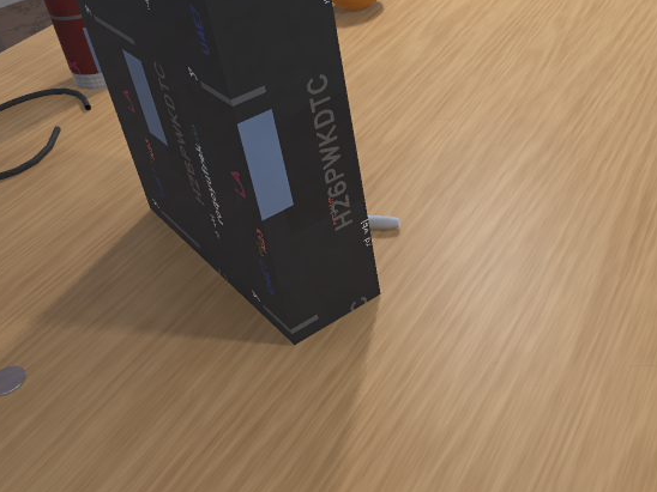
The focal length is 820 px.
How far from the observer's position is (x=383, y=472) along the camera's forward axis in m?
0.37

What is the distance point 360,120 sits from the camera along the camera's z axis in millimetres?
648

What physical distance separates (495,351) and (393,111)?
0.925 feet

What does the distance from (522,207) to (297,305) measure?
0.17 m

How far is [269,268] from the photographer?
0.43m

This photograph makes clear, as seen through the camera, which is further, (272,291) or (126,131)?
(126,131)

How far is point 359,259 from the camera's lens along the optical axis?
45.0 centimetres

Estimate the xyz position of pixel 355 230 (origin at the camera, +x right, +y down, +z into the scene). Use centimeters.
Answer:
(1.5, -0.8, 44.0)

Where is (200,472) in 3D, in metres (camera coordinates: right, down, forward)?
(-0.060, 0.107, 0.392)

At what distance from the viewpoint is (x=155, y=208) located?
577 millimetres

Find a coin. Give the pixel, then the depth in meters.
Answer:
[6,381], 0.465 meters

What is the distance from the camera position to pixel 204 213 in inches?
18.90

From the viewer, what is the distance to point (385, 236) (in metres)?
0.52

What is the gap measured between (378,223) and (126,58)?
0.18m

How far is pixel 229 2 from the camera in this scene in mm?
343

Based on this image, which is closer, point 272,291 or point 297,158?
point 297,158

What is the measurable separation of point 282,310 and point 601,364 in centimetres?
16.7
